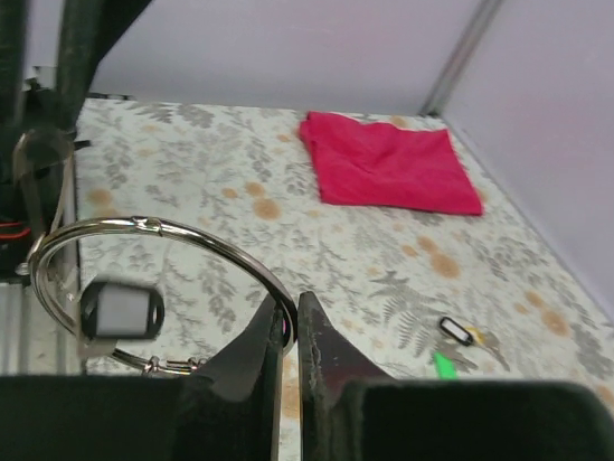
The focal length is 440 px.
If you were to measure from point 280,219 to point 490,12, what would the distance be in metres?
0.599

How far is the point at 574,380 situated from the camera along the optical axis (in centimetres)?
55.0

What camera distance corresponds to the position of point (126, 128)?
62.2 cm

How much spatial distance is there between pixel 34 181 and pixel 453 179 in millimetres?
610

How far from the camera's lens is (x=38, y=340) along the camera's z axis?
0.387m

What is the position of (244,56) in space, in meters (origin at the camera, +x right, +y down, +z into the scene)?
(-0.108, -0.300, 0.760)

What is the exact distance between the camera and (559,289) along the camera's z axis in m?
0.668

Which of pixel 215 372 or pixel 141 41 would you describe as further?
pixel 141 41

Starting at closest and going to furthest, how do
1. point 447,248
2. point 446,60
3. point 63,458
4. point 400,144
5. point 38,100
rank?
point 63,458 → point 38,100 → point 447,248 → point 400,144 → point 446,60

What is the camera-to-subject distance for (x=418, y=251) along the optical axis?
2.062 ft

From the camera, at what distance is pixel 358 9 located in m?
0.766

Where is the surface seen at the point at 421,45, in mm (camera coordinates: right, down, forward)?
(221, -359, 865)

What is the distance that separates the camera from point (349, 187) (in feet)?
2.155

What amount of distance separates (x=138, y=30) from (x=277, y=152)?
28.4cm

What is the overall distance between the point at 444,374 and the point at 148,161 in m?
0.460

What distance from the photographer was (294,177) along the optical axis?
66.0 centimetres

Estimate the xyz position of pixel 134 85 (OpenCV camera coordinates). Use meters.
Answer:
(-0.289, -0.243, 0.732)

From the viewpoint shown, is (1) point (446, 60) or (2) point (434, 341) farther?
(1) point (446, 60)

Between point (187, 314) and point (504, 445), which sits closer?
point (504, 445)

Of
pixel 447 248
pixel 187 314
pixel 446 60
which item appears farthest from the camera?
pixel 446 60

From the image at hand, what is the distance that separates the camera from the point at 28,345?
38.1cm

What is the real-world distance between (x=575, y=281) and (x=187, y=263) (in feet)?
1.955

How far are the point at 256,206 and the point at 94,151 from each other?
225mm
